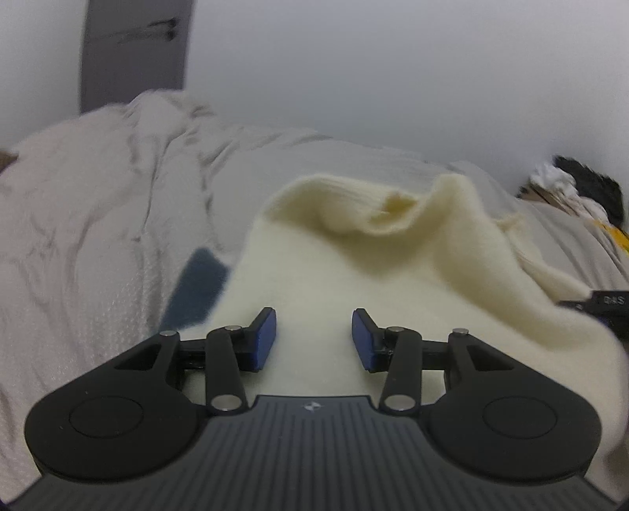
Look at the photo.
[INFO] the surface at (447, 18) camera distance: 77.3 cm
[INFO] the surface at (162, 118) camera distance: 57.9 cm
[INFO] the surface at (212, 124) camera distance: 67.2 cm
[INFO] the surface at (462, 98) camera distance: 93.1 cm
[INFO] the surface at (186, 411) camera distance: 5.4 cm
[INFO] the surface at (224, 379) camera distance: 7.0 cm
